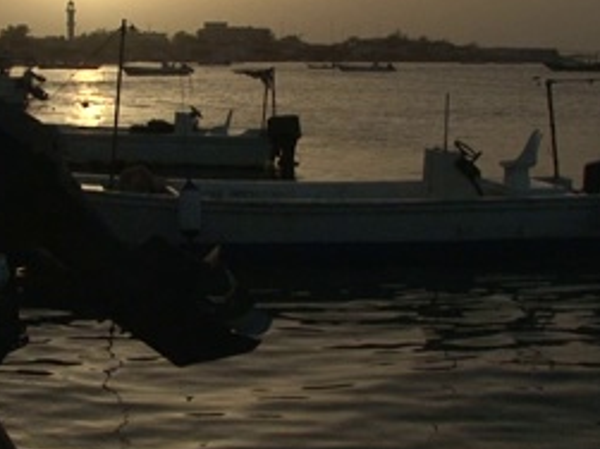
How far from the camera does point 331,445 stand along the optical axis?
1049cm

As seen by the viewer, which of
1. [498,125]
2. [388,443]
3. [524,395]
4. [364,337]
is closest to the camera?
[388,443]

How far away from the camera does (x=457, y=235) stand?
19.8 meters

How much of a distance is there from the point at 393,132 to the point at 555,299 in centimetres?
4736

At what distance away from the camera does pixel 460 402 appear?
1243 cm

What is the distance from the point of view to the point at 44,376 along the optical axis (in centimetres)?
1259

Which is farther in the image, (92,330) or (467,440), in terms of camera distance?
(92,330)

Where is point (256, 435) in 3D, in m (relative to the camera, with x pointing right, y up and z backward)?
(-0.34, -1.65, -10.61)

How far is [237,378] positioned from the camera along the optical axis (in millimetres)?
12708

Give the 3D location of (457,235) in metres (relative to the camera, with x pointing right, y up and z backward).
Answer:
(2.28, -0.15, -19.84)

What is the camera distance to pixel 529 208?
2030 cm

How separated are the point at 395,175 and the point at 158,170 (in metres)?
9.73

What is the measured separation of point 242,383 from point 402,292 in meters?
6.19

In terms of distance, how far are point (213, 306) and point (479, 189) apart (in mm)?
14489

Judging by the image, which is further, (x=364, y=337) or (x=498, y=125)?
(x=498, y=125)

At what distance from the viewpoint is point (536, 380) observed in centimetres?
1358

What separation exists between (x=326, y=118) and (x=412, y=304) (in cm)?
6232

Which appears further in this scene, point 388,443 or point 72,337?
point 72,337

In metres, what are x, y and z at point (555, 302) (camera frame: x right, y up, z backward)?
(3.38, -1.02, -18.27)

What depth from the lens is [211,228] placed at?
18918mm

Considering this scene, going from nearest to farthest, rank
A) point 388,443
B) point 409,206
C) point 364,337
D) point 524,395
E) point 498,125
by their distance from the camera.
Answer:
point 388,443
point 524,395
point 364,337
point 409,206
point 498,125

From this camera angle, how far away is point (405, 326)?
53.3 feet

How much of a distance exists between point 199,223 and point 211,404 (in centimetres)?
688
